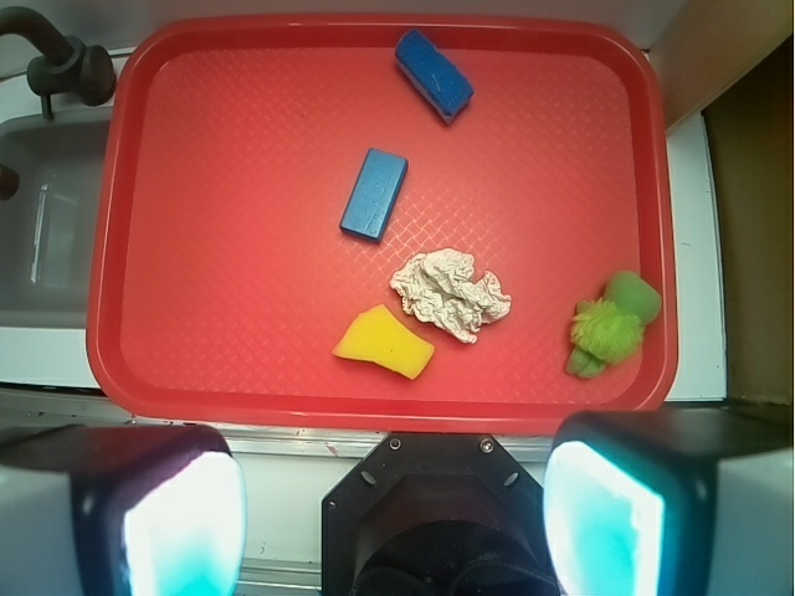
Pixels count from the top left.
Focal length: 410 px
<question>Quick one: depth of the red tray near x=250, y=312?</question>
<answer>Around 0.290 metres.</answer>
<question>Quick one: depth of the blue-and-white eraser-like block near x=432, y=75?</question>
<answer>Around 0.288 metres.</answer>
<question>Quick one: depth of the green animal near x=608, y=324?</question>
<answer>Around 0.254 metres.</answer>
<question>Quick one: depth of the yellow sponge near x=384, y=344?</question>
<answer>Around 0.257 metres.</answer>
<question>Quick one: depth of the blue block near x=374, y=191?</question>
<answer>Around 0.282 metres.</answer>
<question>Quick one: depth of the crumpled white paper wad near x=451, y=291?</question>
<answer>Around 0.258 metres.</answer>
